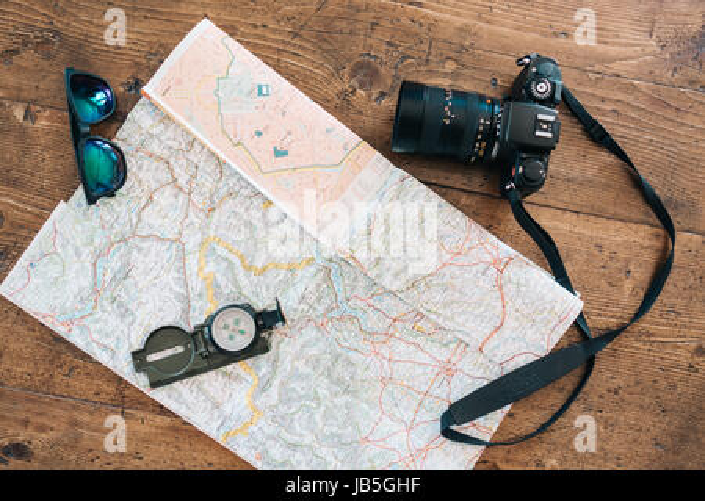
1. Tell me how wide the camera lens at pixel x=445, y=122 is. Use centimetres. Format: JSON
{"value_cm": 6.8}
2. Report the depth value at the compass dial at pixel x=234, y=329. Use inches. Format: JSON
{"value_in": 27.9}
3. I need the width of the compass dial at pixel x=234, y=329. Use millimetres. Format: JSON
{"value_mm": 47}
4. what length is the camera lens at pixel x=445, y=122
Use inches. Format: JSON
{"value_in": 4.2}
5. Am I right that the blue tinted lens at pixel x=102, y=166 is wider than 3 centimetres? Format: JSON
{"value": true}
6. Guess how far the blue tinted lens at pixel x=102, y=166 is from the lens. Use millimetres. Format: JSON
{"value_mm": 707}
